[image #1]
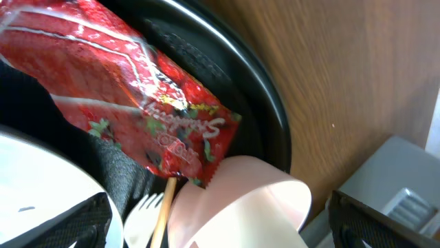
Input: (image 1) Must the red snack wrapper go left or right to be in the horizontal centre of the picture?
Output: right
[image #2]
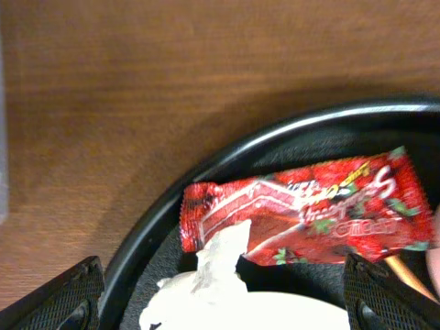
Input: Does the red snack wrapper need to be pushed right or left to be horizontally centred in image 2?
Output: left
